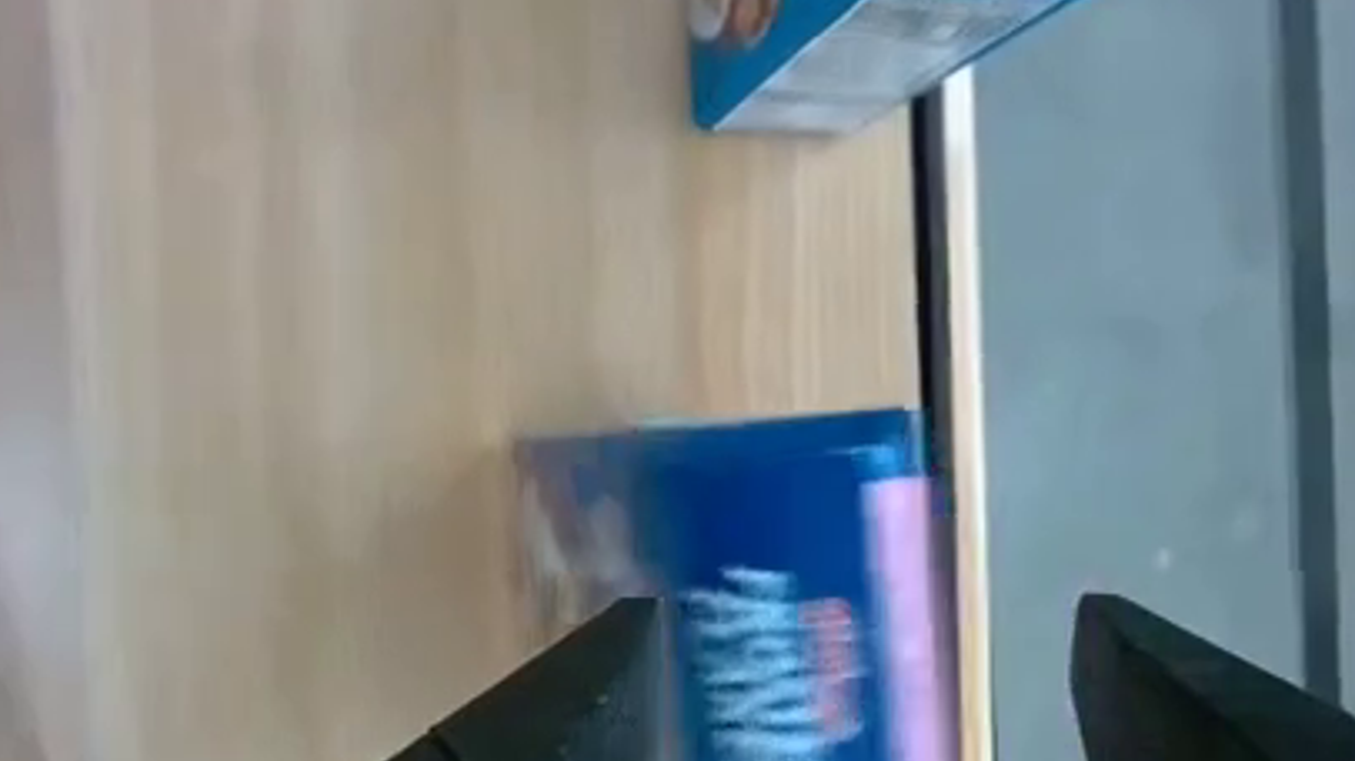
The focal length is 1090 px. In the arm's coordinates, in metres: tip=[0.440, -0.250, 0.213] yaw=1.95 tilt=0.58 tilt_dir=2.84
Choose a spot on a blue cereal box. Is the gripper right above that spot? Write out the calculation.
Blue cereal box: at (782, 679)
Going straight down, the gripper lands at: (762, 633)
Error right in the image: about 0.003 m
Error up in the image: about -0.006 m
Image right, in the arm's axes = (cos(yaw), sin(yaw)) = (cos(1.95), sin(1.95)) = (-0.370, 0.929)
Image up, in the arm's axes = (-sin(yaw), cos(yaw)) = (-0.929, -0.370)
Move = error right * image right + error up * image up = 0.003 * (-0.370, 0.929) + (-0.006) * (-0.929, -0.370) = (0.004, 0.005) m
Goal = tip + move = (0.440, -0.250) + (0.004, 0.005) = (0.444, -0.245) m
Distance to move = sqrt(0.004^2 + 0.005^2) = 0.006 m
Lined up (within 0.02 m)? 0.006 < 0.02, so yes
